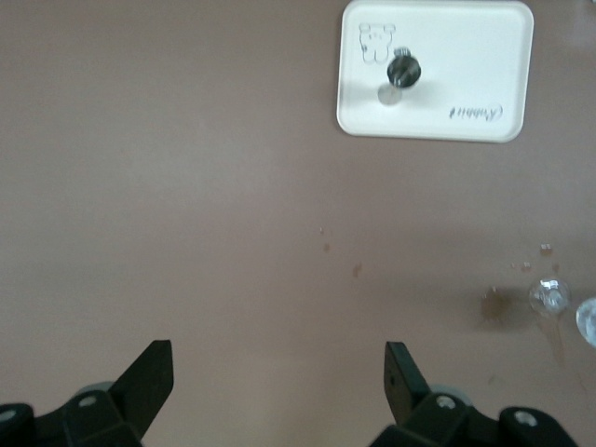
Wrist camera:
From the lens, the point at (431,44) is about 598mm away.
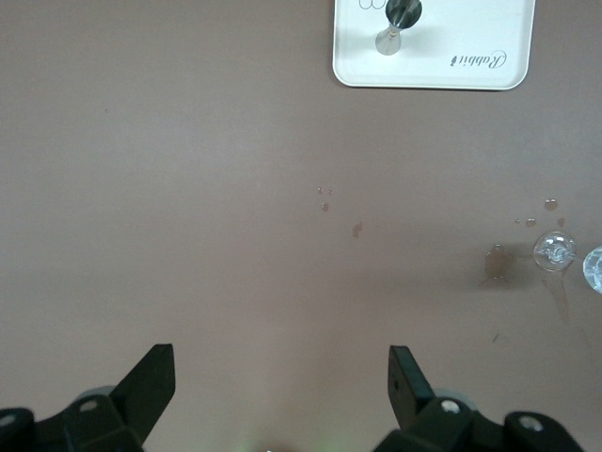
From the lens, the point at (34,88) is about 614mm away.
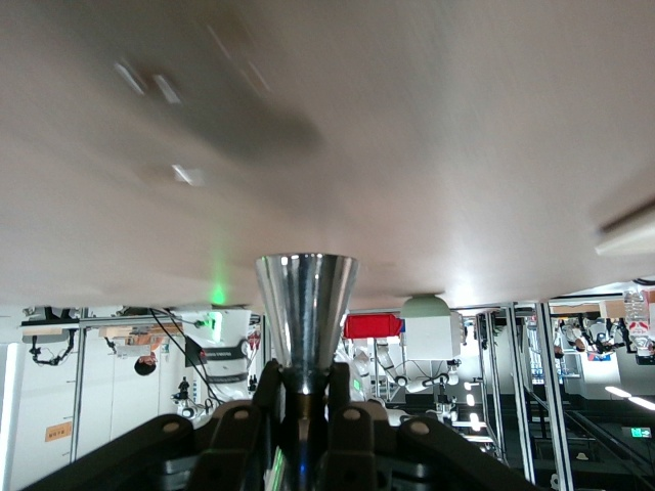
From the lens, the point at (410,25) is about 91mm away.
